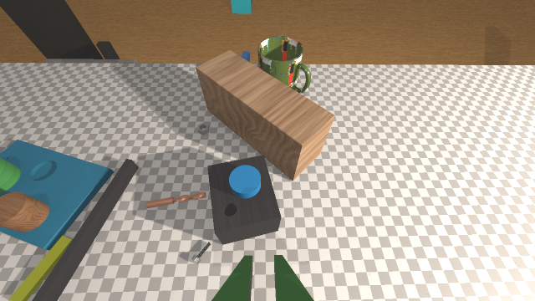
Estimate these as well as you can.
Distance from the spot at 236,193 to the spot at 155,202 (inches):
5.5
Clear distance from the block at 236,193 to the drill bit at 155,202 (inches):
0.6
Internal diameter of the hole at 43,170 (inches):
1.4
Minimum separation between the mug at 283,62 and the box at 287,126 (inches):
1.4
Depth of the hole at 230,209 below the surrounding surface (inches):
0.3
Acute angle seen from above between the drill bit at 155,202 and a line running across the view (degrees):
12
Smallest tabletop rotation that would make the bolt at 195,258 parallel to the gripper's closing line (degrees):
53
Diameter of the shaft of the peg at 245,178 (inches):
1.6
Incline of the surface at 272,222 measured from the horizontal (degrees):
89
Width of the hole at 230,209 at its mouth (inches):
0.6
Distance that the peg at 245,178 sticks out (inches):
0.6
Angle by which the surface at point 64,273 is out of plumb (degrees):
1
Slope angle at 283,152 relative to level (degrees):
90
